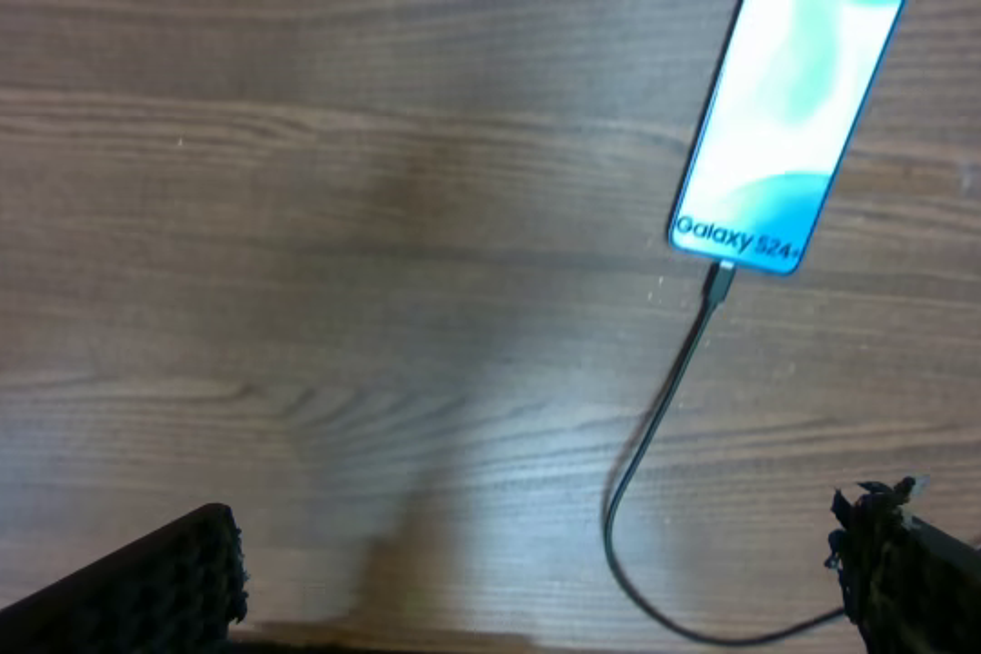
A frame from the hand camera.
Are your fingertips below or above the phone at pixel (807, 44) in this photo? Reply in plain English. The fingertips appear below the phone at pixel (807, 44) in the photo.
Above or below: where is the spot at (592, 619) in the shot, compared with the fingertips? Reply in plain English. The spot at (592, 619) appears below the fingertips in the shot.
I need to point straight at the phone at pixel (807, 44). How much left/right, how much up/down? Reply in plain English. It needs 0.140 meters to the right and 0.071 meters up.
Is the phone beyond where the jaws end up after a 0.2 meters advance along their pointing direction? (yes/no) yes
